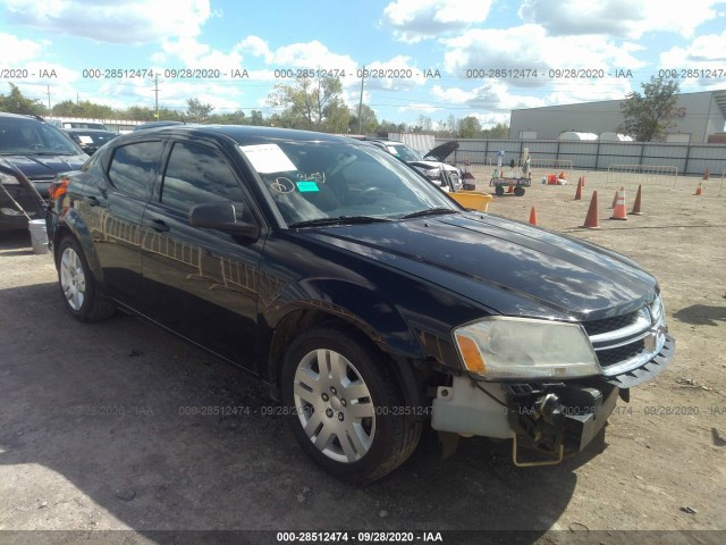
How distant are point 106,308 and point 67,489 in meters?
2.24

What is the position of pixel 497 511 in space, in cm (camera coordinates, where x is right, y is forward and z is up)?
(63, 253, -111)

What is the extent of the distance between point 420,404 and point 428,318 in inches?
15.0

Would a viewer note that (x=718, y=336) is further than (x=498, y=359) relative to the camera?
Yes

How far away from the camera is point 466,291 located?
7.63ft

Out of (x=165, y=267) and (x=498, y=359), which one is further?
(x=165, y=267)

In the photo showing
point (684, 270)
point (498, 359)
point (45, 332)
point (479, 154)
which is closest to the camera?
point (498, 359)

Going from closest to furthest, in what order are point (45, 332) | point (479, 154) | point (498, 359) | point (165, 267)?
1. point (498, 359)
2. point (165, 267)
3. point (45, 332)
4. point (479, 154)

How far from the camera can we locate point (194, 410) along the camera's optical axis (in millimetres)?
3357

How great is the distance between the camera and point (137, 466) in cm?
278

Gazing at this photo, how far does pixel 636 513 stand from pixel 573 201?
15.7 m

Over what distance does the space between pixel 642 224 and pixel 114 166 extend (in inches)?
438

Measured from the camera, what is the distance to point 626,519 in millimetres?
2518

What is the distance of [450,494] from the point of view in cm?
264

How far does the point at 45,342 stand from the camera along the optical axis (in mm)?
4332

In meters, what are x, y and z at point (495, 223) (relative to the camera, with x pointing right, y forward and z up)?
(0.88, 3.61, 0.33)

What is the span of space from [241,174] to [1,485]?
1.97m

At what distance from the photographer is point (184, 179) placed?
353 cm

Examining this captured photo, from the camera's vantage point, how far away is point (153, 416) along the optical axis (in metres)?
3.28

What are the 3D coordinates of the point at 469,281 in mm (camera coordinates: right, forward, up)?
(473, 2414, -38)

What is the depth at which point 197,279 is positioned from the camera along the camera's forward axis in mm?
3248

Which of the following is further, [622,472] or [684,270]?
[684,270]

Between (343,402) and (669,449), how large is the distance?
78.0 inches
